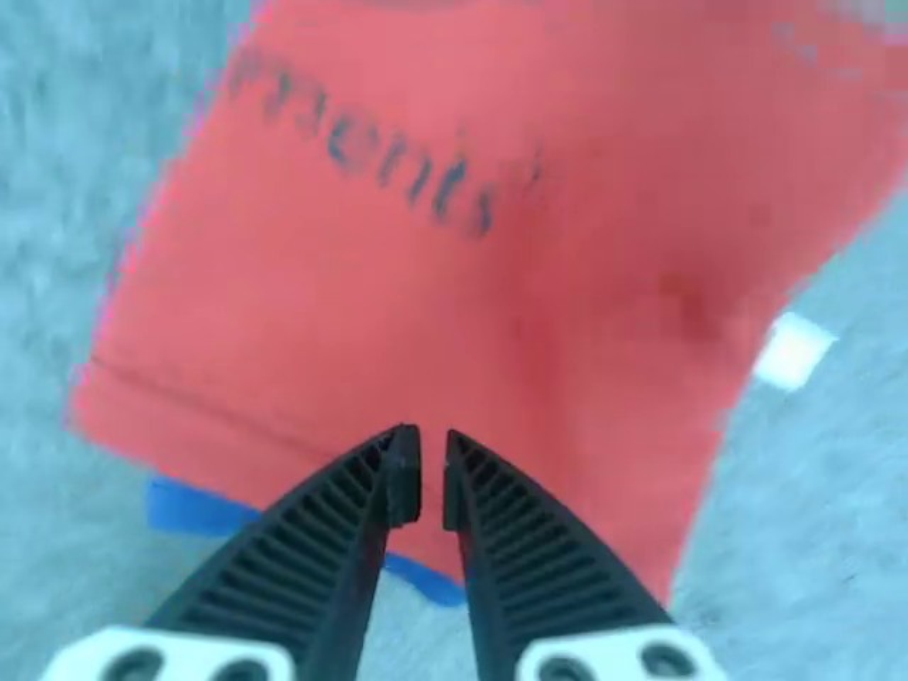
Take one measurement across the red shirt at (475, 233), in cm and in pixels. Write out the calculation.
True size ≈ 21.8 cm
Endpoints: (201, 129), (761, 342)
Size in the image = √((761 − 201)² + (342 − 129)²) = 599 px
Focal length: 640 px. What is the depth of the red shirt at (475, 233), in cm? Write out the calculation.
Depth = focal length × true size / size in the image = 640 × 21.8 / 599 = 23.3 cm
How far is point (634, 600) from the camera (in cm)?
8.5
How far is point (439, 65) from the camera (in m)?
0.214
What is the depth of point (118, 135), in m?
0.208
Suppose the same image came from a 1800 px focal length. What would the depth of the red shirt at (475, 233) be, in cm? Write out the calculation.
Depth = focal length × true size / size in the image = 1800 × 21.8 / 599 = 65.5 cm
